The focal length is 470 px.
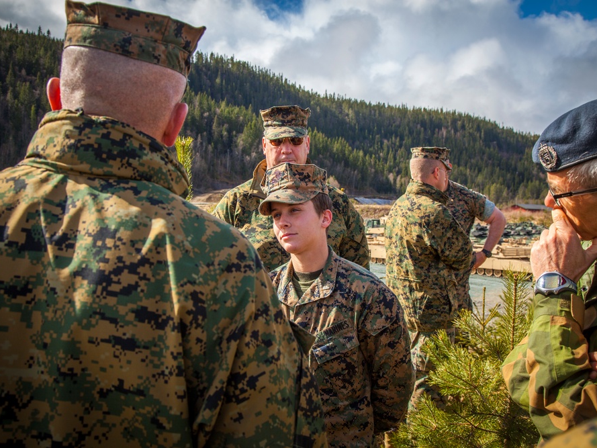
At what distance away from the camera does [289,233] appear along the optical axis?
2633 millimetres

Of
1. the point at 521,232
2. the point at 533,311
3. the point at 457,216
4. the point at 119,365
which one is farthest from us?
the point at 521,232

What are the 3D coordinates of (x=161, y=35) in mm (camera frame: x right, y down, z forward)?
(-412, -565, 1400)

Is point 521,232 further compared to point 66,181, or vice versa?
point 521,232

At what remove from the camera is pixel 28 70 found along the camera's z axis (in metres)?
76.8

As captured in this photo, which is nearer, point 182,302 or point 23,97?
point 182,302

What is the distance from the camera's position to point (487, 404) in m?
2.05

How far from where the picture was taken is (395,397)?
243cm

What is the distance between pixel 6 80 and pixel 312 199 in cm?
8401

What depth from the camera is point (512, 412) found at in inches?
79.6

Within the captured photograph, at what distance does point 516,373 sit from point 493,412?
41cm

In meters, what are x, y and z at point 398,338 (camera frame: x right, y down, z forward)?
(0.52, 0.59, 2.41)

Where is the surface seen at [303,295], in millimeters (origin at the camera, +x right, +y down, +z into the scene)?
(29, 383, 2508)

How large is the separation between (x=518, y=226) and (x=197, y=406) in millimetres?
31988

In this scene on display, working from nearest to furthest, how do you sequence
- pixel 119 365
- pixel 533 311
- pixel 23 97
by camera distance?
pixel 119 365, pixel 533 311, pixel 23 97

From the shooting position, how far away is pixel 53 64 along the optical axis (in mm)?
77553

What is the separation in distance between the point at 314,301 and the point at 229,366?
129 centimetres

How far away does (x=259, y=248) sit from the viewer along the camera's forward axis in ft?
12.5

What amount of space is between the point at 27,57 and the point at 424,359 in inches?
3568

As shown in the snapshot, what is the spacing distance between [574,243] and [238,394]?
53.9 inches

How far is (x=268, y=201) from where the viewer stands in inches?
106

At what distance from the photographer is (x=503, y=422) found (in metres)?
2.03

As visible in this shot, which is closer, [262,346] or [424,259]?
[262,346]
